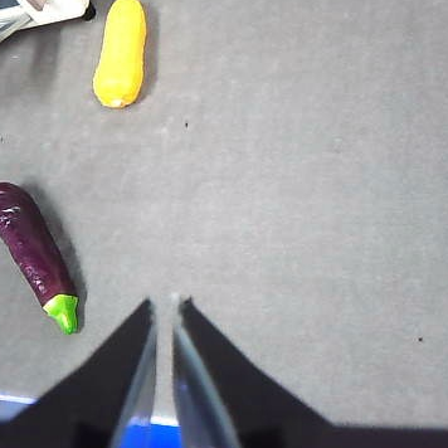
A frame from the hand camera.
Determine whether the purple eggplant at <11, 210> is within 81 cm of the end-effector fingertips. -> Yes
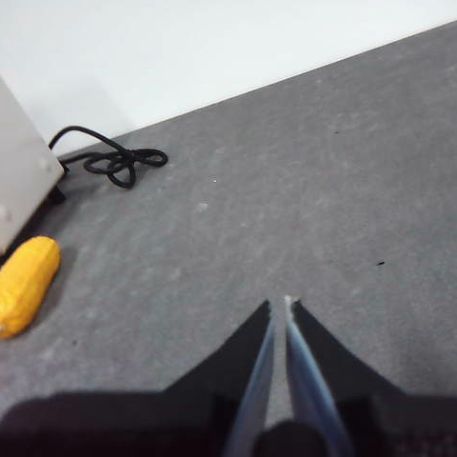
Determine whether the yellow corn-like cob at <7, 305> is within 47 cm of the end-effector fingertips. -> Yes
